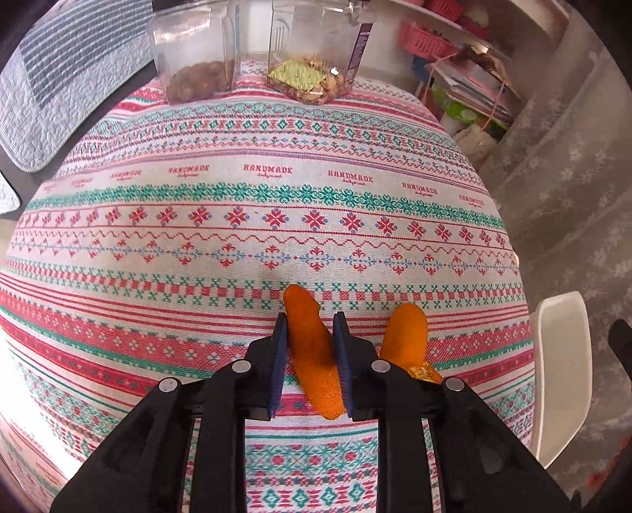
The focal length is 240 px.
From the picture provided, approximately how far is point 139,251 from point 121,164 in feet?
0.38

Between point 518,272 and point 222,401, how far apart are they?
0.925 feet

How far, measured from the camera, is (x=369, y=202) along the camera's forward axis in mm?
195

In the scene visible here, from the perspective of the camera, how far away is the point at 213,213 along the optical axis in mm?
170

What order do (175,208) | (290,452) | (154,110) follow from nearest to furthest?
(290,452), (175,208), (154,110)

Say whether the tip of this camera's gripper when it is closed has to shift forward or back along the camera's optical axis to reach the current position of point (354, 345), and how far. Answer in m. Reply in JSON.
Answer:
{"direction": "back", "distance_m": 0.037}

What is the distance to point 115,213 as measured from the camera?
0.511ft

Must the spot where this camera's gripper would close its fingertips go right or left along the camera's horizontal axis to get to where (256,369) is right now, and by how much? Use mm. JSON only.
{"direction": "left", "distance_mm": 19}

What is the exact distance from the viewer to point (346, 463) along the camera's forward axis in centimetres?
11.0

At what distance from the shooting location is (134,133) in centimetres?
19.9

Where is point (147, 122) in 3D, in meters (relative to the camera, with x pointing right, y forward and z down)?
(-0.196, 0.206, -0.166)

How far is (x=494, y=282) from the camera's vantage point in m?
0.18

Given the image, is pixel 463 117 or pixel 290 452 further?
pixel 463 117

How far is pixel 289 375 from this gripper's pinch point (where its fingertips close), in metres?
0.04

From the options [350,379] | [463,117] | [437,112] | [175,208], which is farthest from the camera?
[437,112]

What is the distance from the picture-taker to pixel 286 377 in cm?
13.1

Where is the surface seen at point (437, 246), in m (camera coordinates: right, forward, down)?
(0.106, 0.185, -0.012)

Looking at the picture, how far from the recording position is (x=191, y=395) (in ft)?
0.22

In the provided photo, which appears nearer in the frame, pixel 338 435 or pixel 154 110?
pixel 338 435

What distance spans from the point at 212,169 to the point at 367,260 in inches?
5.79

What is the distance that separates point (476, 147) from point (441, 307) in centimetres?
70.3

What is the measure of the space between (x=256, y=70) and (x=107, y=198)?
0.27 m

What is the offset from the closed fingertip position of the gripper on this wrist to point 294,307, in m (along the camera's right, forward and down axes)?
(-0.009, -0.008, -0.011)

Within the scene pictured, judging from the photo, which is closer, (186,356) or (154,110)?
(186,356)

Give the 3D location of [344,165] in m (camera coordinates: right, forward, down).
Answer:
(0.029, 0.207, -0.086)

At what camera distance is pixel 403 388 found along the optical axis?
6.6 centimetres

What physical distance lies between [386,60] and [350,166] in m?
0.95
